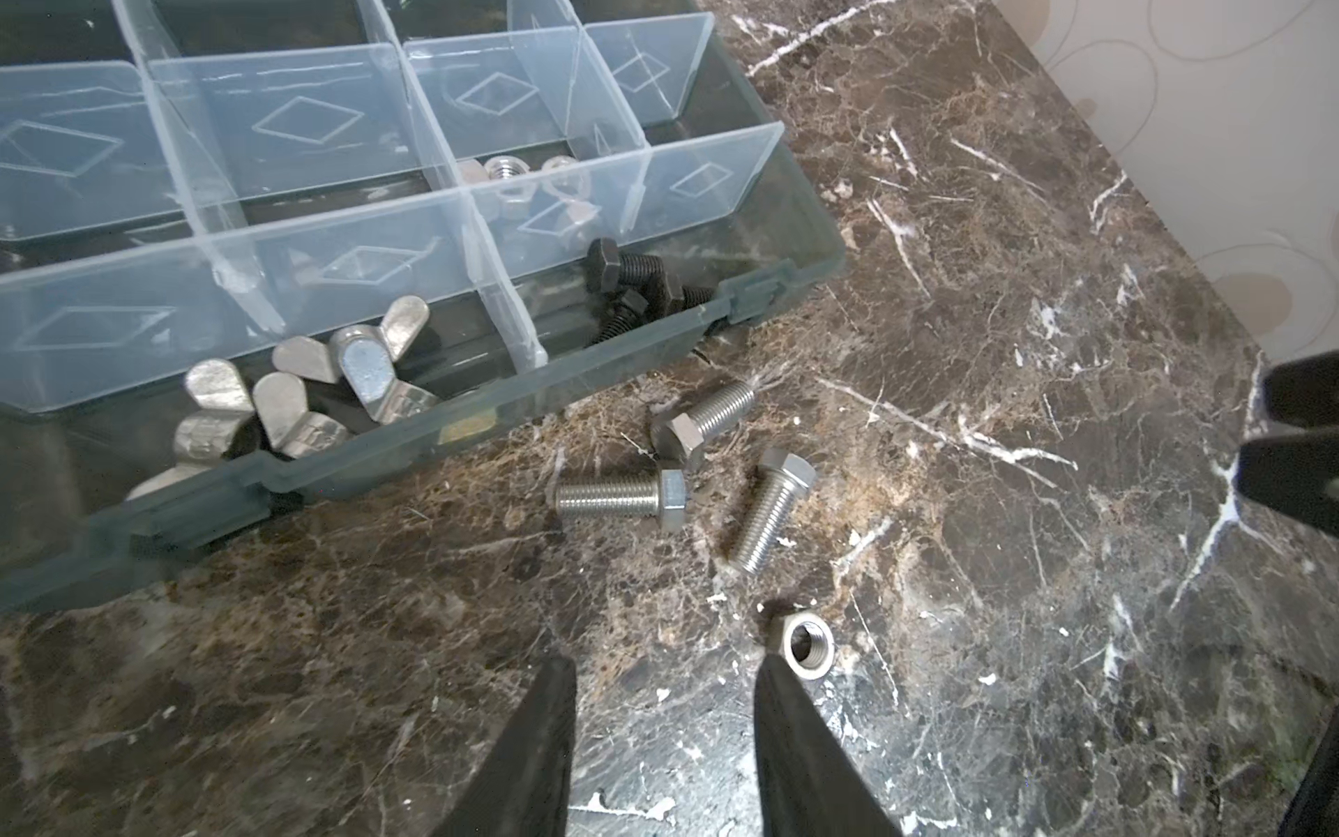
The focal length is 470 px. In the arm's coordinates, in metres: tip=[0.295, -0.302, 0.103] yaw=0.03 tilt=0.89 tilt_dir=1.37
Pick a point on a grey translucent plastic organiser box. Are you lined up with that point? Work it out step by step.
Grey translucent plastic organiser box: at (178, 137)
Spot straight below the gripper: (598, 655)
Error right in the picture: about -0.144 m
Error up in the picture: about 0.139 m
Picture right, in the arm's axes = (cos(yaw), sin(yaw)) = (cos(0.03), sin(0.03)) = (1.000, 0.030)
Picture up, in the arm's axes = (-sin(yaw), cos(yaw)) = (-0.030, 1.000)
Move = error right * picture right + error up * picture up = -0.144 * (1.000, 0.030) + 0.139 * (-0.030, 1.000) = (-0.148, 0.135) m
Target = tip + move = (0.295, -0.302) + (-0.148, 0.135) = (0.147, -0.167) m
Distance to move = sqrt((-0.148)^2 + 0.135^2) = 0.200 m
Lined up (within 0.02 m)? 0.200 >= 0.02, so no
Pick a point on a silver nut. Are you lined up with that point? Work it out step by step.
Silver nut: at (802, 640)
Spot straight below the gripper: (598, 655)
Error right in the picture: about 0.086 m
Error up in the picture: about 0.003 m
Picture right, in the arm's axes = (cos(yaw), sin(yaw)) = (cos(0.03), sin(0.03)) = (1.000, 0.030)
Picture up, in the arm's axes = (-sin(yaw), cos(yaw)) = (-0.030, 1.000)
Move = error right * picture right + error up * picture up = 0.086 * (1.000, 0.030) + 0.003 * (-0.030, 1.000) = (0.086, 0.006) m
Target = tip + move = (0.295, -0.302) + (0.086, 0.006) = (0.381, -0.296) m
Distance to move = sqrt(0.086^2 + 0.006^2) = 0.086 m
Lined up (within 0.02 m)? 0.086 >= 0.02, so no
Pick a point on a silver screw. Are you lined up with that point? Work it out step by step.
Silver screw: at (788, 475)
Spot straight below the gripper: (598, 655)
Error right in the picture: about 0.073 m
Error up in the picture: about 0.064 m
Picture right, in the arm's axes = (cos(yaw), sin(yaw)) = (cos(0.03), sin(0.03)) = (1.000, 0.030)
Picture up, in the arm's axes = (-sin(yaw), cos(yaw)) = (-0.030, 1.000)
Move = error right * picture right + error up * picture up = 0.073 * (1.000, 0.030) + 0.064 * (-0.030, 1.000) = (0.071, 0.066) m
Target = tip + move = (0.295, -0.302) + (0.071, 0.066) = (0.366, -0.236) m
Distance to move = sqrt(0.071^2 + 0.066^2) = 0.097 m
Lined up (within 0.02 m)? 0.097 >= 0.02, so no
